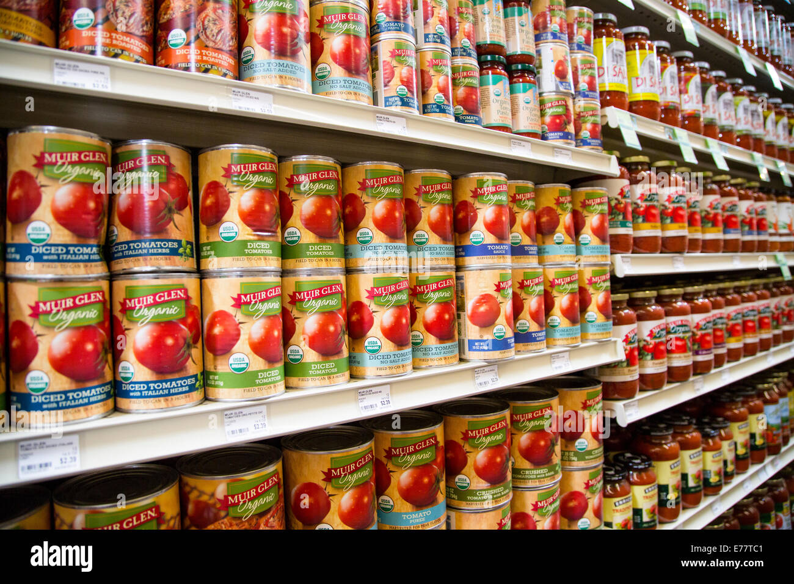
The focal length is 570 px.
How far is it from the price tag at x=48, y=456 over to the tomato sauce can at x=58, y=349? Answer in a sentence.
The real-world distance between the price tag at x=48, y=456 and the tomato sauce can at x=58, y=349 is approximately 3.5 inches.
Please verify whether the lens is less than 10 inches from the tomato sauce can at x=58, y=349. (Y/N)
N
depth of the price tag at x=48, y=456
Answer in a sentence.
The z-distance from the camera to the price tag at x=48, y=456 is 18.5 inches.
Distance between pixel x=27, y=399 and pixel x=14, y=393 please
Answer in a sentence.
The direct distance between pixel x=27, y=399 and pixel x=14, y=393 works out to 0.6 inches.
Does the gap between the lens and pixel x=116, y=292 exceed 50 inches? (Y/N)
N
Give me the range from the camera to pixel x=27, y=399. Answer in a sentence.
Pixel x=27, y=399 sits 19.1 inches from the camera.
